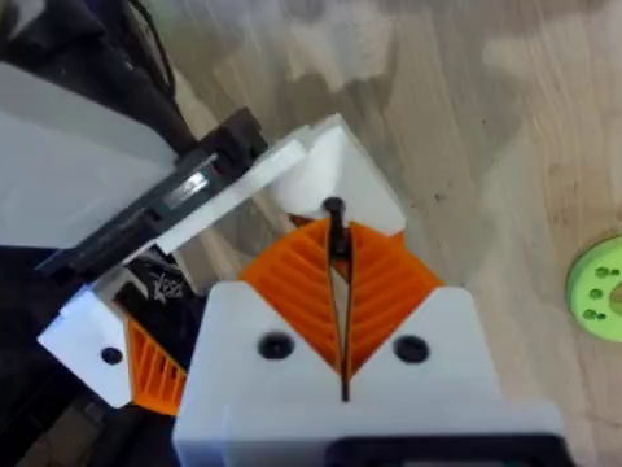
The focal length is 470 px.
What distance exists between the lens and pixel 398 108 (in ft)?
1.124

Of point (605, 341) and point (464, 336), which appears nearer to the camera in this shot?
point (464, 336)

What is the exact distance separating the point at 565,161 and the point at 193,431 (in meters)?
0.319

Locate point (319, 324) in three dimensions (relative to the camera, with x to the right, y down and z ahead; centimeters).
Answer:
(0.3, 3.0, 15.4)

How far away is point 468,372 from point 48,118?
13.6cm

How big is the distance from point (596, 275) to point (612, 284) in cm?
1.3

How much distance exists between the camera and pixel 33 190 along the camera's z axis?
0.148 metres

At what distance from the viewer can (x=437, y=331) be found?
0.146 meters

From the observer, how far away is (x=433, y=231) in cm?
38.0

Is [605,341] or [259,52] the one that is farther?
[605,341]

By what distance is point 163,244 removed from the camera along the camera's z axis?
0.649ft

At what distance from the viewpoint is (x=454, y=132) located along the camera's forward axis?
0.342 meters

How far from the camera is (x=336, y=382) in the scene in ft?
0.429

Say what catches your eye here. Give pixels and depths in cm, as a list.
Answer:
- thin black screw [334, 212]: 20.5 cm

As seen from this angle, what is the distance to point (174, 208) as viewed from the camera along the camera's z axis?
0.621 feet

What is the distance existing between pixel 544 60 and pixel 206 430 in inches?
12.19

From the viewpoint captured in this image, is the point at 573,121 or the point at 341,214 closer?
the point at 341,214

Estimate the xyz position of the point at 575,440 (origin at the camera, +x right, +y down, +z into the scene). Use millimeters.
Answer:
(255, 199, 448)
